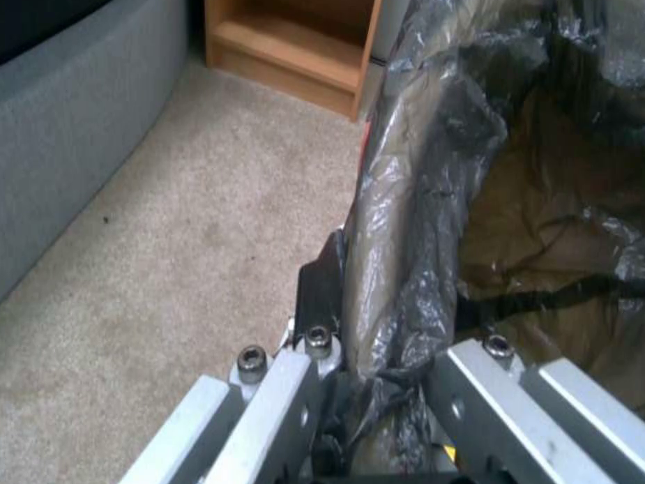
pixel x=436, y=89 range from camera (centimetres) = 11.9
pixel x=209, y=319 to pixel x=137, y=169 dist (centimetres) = 27.6
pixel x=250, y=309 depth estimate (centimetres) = 50.4
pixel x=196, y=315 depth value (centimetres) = 48.4
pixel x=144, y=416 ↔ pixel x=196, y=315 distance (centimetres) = 11.7
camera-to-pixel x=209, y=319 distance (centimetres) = 48.5
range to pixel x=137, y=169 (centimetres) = 61.0
